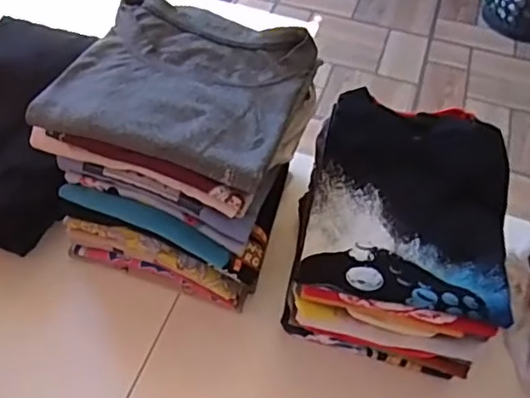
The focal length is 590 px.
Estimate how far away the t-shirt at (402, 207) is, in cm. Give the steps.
Endpoints: (367, 89), (367, 301)
True size ~ 19.7 cm
Size in the image = 301 - 89 = 212 px
Distance = focal length * true size / size in the image = 590 * 19.7 / 212 = 54.8 cm
